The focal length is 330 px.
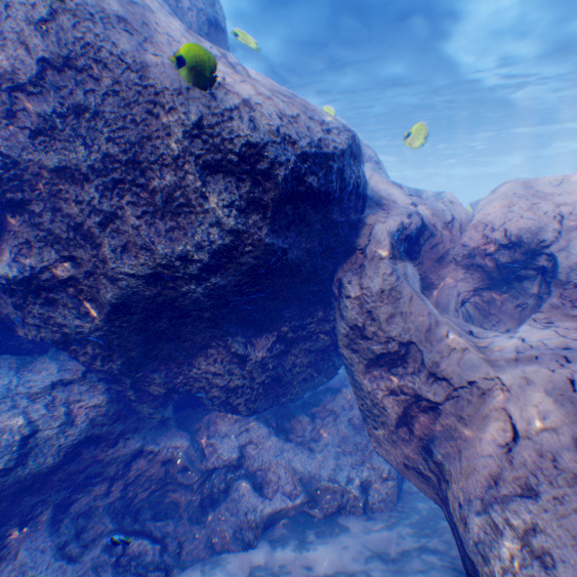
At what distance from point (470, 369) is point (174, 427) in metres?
5.45

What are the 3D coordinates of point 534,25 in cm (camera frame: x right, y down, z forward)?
(864, -929, 1157)

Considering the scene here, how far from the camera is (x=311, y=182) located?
389 cm

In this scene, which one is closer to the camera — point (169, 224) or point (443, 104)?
point (169, 224)

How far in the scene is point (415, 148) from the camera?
24.3 feet

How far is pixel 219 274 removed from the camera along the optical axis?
417 cm

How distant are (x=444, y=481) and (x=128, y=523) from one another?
5.04 meters

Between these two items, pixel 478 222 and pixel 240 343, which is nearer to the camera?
pixel 240 343

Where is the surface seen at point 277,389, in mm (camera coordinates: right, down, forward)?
(-222, 1883, 6196)

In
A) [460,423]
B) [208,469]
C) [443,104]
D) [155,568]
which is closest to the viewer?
[460,423]

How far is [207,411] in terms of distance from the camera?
6.90 m

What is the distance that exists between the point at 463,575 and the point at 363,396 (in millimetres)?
2289

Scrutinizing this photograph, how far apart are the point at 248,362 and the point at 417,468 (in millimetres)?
2915

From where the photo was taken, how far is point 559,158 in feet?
108

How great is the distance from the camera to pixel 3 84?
349 cm

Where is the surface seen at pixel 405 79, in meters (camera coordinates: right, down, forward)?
(5.68, -10.22, 15.87)

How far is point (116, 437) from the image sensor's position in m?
5.59

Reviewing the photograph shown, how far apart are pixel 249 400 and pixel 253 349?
0.95 meters

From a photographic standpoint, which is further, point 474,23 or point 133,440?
point 474,23

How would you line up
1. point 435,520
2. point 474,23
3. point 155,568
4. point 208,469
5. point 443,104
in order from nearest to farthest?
1. point 155,568
2. point 435,520
3. point 208,469
4. point 474,23
5. point 443,104

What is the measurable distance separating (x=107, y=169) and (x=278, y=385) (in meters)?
4.46

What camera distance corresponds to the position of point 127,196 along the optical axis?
3787 mm

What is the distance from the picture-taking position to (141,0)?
4146mm
